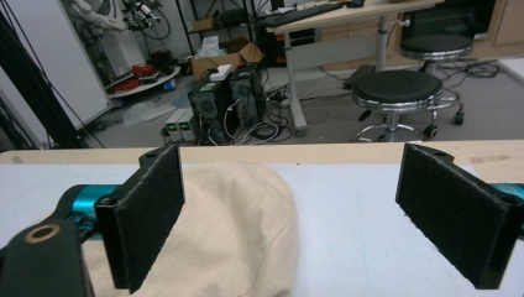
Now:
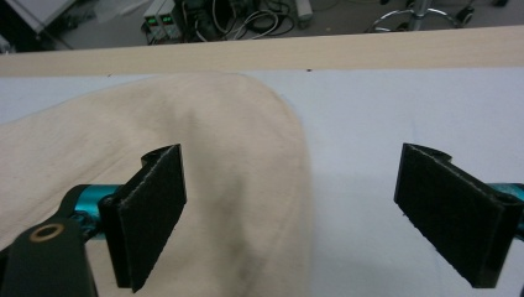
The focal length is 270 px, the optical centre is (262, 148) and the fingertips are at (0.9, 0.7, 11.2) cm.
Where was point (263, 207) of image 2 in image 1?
[272, 222]
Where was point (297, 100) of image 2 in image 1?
[291, 180]
